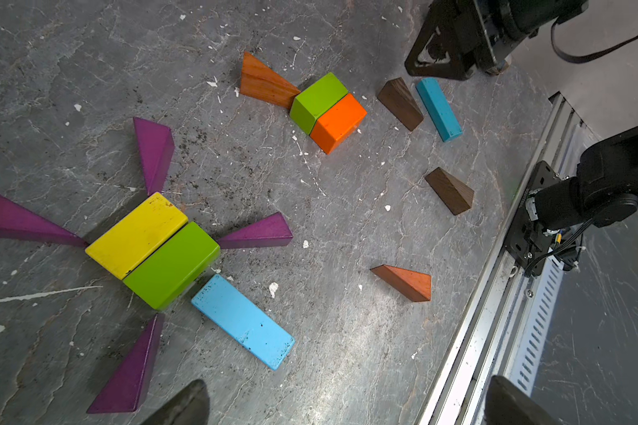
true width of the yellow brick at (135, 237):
3.0 cm.
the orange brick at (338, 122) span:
6.5 cm.
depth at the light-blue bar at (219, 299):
22.5 cm.
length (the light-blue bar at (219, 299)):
8.5 cm.
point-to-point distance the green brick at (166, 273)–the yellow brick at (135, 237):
3.2 cm.
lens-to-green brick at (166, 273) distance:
20.3 cm.
